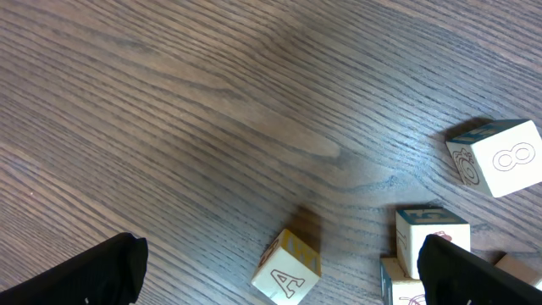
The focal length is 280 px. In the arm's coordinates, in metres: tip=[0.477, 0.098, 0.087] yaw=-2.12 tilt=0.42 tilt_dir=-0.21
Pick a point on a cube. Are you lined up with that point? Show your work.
Cube: at (495, 152)
Going straight down, the gripper lands at: (290, 195)
Error right in the picture ≈ 0.106 m
Error up in the picture ≈ 0.032 m
Picture right, in the arm's axes = (cos(yaw), sin(yaw)) = (cos(-2.12), sin(-2.12)) = (-0.522, -0.853)
Picture up, in the arm's axes = (-sin(yaw), cos(yaw)) = (0.853, -0.522)
Move = error right * picture right + error up * picture up = 0.106 * (-0.522, -0.853) + 0.032 * (0.853, -0.522) = (-0.028, -0.107) m
New position = tip + move = (0.477, 0.098) + (-0.028, -0.107) = (0.449, -0.009) m
Distance to move = sqrt((-0.028)^2 + (-0.107)^2) = 0.111 m
Lined up (within 0.02 m)? 0.111 >= 0.02, so no
